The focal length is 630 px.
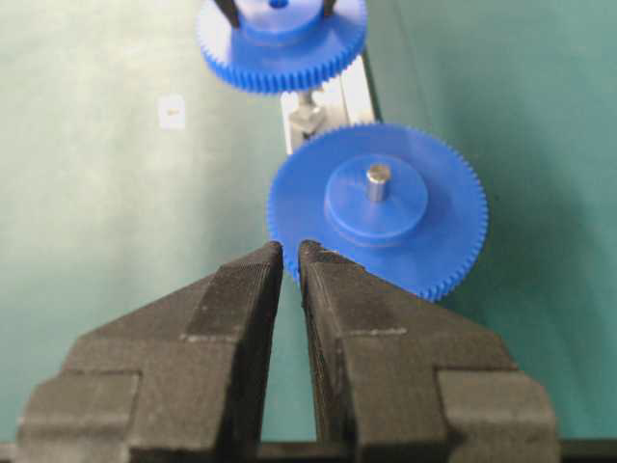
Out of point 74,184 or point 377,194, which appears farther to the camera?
point 74,184

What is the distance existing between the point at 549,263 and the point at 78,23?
0.402 m

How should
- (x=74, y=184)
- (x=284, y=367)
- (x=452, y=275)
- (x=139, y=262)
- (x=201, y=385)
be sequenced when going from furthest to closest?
(x=74, y=184), (x=139, y=262), (x=284, y=367), (x=452, y=275), (x=201, y=385)

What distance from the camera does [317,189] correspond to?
0.350 m

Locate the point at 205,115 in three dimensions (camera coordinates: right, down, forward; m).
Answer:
(-0.071, -0.090, 0.450)

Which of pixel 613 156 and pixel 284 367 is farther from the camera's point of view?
pixel 613 156

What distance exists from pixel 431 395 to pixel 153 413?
0.031 m

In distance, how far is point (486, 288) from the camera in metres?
0.371

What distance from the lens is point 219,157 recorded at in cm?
43.0

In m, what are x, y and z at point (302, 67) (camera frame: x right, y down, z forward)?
(-0.001, -0.087, 0.314)

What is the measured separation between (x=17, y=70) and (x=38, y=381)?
256 mm

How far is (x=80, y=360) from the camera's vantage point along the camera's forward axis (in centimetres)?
7.6

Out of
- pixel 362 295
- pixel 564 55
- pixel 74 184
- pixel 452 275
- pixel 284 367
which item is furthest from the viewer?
pixel 564 55

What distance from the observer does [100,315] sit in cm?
37.3

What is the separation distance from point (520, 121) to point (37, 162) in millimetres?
337

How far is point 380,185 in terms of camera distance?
0.317 m

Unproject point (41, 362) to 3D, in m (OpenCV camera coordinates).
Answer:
(-0.151, 0.070, 0.359)

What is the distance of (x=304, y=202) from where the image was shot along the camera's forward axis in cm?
34.6

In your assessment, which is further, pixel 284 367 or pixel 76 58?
pixel 76 58

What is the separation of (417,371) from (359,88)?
1.236 ft

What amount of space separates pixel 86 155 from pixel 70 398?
1.295 feet

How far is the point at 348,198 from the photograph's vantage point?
335 mm

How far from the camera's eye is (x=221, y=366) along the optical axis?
0.247 ft
